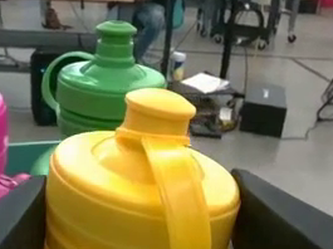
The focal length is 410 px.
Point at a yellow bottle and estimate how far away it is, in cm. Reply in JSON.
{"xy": [141, 219], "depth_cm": 8.2}
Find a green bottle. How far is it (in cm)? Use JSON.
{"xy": [112, 73], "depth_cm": 17.5}
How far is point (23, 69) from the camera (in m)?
2.86
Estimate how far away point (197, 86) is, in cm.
312.3
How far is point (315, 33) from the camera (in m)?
5.86
